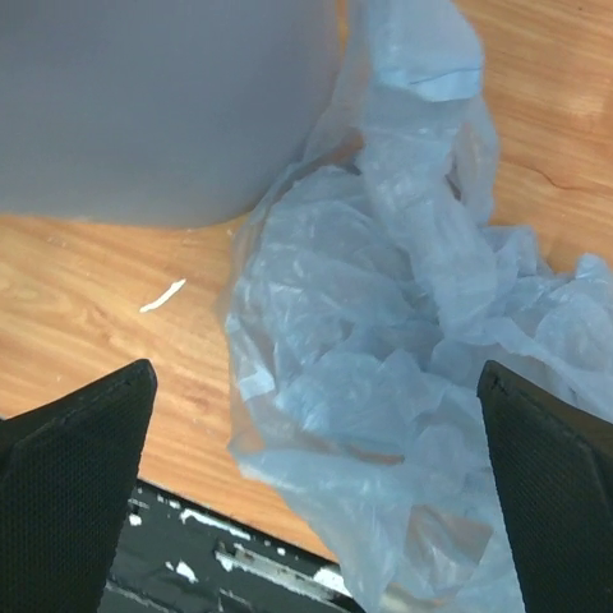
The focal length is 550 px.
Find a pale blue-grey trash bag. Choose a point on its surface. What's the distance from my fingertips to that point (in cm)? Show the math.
Where the fingertips would meet: at (315, 375), depth ≈ 14.9 cm
Pale blue-grey trash bag: at (392, 293), depth ≈ 25.2 cm
Forward = object depth - fingertip depth = 25.2 - 14.9 = 10.3 cm
Right of the fingertips ≈ 3.1 cm
Down from the fingertips ≈ -2.4 cm
Straight-line distance = √(forward² + right² + down²) = √(10.3² + 3.1² + (-2.4)²) = 11.0 cm
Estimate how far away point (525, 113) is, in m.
0.30
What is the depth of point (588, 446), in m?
0.09
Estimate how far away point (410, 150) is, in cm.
16.2
